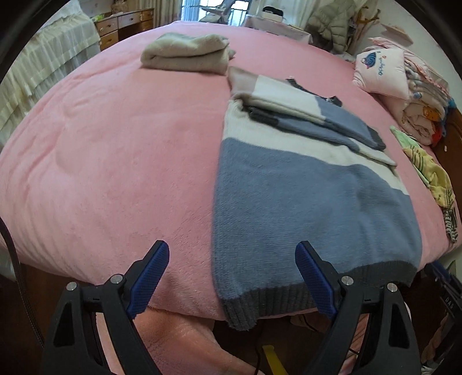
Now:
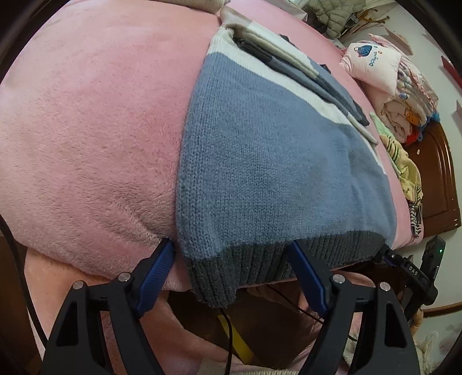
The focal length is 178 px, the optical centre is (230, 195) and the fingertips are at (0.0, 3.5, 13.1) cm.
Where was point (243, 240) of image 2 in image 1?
[257, 286]
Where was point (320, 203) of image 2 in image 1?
[321, 252]
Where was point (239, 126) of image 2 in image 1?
[250, 209]
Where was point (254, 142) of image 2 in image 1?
[262, 219]
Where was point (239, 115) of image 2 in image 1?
[250, 199]
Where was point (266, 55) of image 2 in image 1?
[273, 119]
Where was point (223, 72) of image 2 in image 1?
[235, 162]
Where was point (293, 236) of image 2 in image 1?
[296, 281]
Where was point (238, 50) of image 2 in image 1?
[248, 124]
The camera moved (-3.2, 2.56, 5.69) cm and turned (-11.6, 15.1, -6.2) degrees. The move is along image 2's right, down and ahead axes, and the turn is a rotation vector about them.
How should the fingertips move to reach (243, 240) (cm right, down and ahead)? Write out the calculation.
In image 1: (257, 286)
Lens distortion: significant, but it mostly cancels in the depth
With the camera's turn undone = (257, 286) rotated by (11.6, -15.1, 6.2) degrees = (202, 244)
Disparity in x = 202 − 243 = -41 px
Pixels from centre = 202 − 230 = -28 px
Depth = (focal length × move right − pixels from centre × move ahead) ÷ disparity = (178 × (-3.2) − (-28) × 5.69) ÷ (-41) = (-569.6 − (-159.32)) ÷ (-41) = -410.28 ÷ (-41) = 10.0 cm
Right of the camera = (x − centre x) × depth ÷ focal length = (243 − 230) × 10.0 ÷ 178 = 0.7 cm
Down from the camera = (y − centre y) × depth ÷ focal length = (240 − 195) × 10.0 ÷ 178 = 2.5 cm
From the fingertips = (right, down, depth) − fingertips = (0.7, 2.5, 10.0) − (0.0, 3.5, 13.1) = (0.7, -1.0, -3.1) cm
Between the fingers? maybe
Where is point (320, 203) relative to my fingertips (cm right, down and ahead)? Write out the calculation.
In image 1: (321, 252)
Lens distortion: too large to triangulate
Depth by eye ≈ 13.8 cm
Right of the camera ≈ 7.7 cm
Down from the camera ≈ 0.7 cm
From the fingertips = (right, down, depth) − fingertips = (7.7, 0.7, 13.8) − (0.0, 3.5, 13.1) = (7.7, -2.8, 0.7) cm
Between the fingers? no
